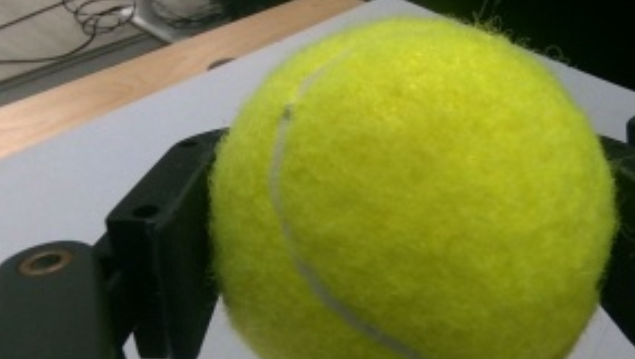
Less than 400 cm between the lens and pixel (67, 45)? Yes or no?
Yes.
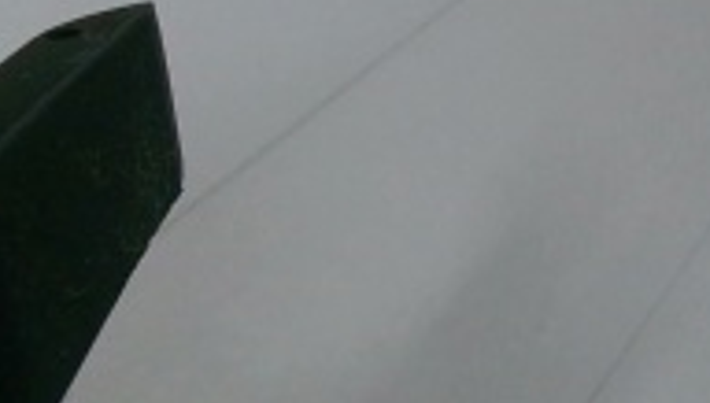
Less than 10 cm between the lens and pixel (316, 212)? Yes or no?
No.
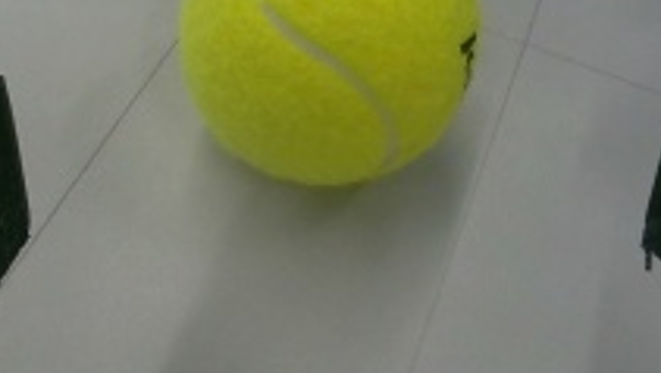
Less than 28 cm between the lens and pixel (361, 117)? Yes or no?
Yes.
